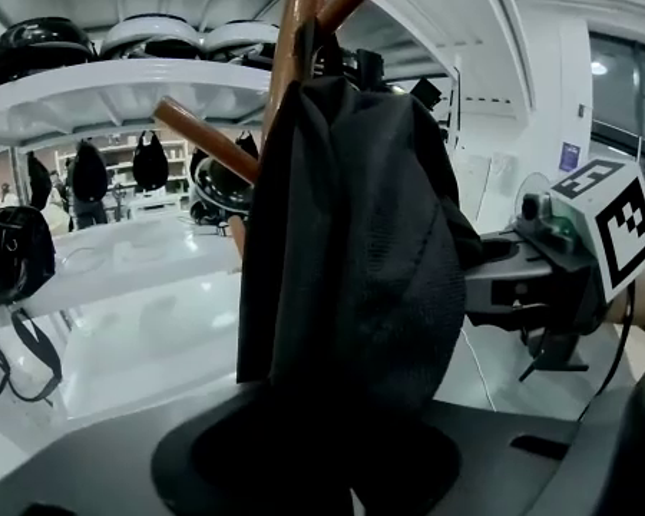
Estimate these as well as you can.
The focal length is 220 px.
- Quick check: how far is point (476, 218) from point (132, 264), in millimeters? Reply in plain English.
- Best guess: 4338 millimeters.
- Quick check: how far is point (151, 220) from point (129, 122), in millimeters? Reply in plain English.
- Best guess: 430 millimeters.
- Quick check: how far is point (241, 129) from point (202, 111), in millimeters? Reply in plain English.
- Best guess: 273 millimeters.
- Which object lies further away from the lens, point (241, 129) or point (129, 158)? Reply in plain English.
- Point (129, 158) lies farther out.
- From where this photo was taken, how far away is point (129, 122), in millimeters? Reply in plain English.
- Estimated at 598 millimeters.
